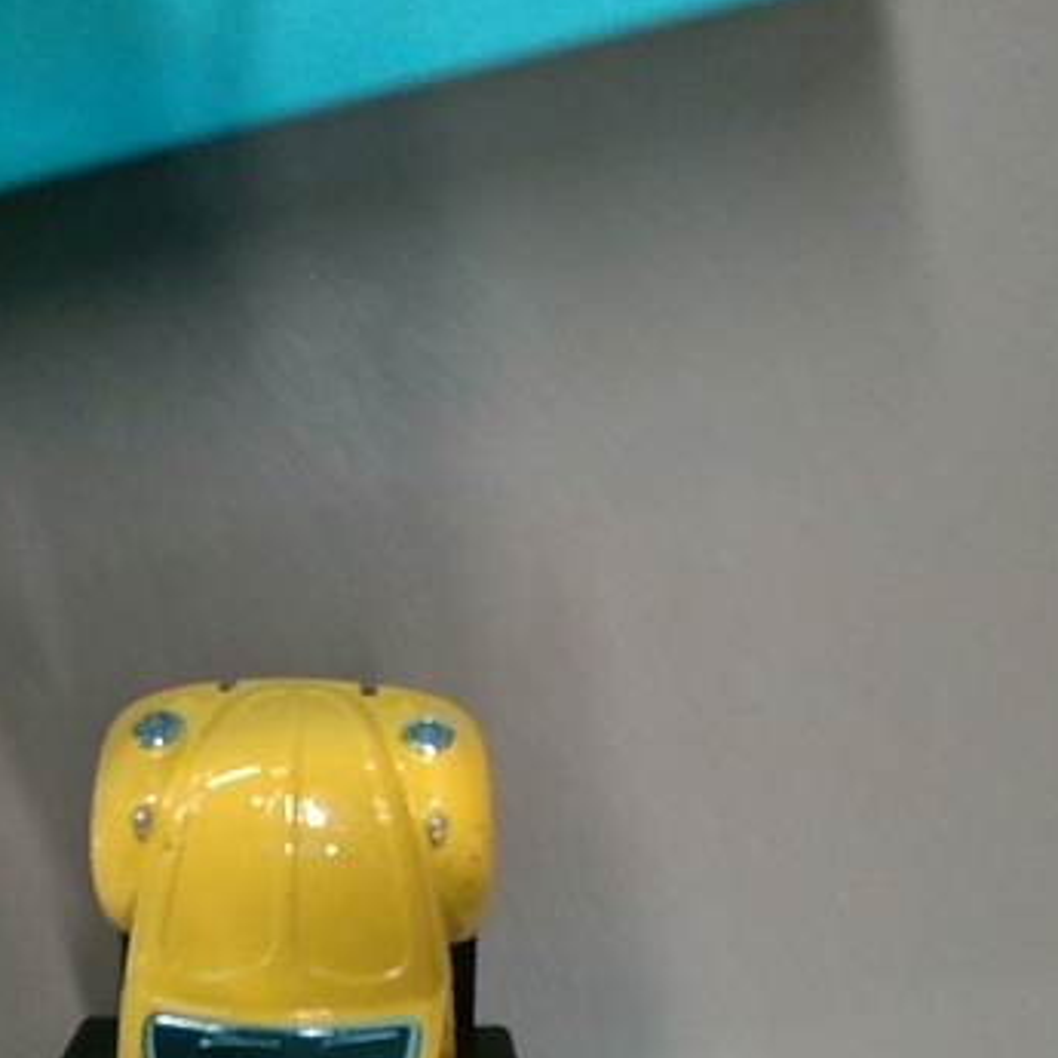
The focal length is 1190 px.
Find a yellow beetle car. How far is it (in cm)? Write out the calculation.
Pixel: (292, 832)
Edges: (121, 1044), (455, 1044)
Size in pixels = 455 - 121 = 334 px
Actual size ≈ 3.7 cm
Distance = focal length × actual size / size in pixels = 1190 × 3.7 / 334 = 13.2 cm
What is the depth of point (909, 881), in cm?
19.4
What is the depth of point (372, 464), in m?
0.178
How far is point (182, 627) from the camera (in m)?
0.181
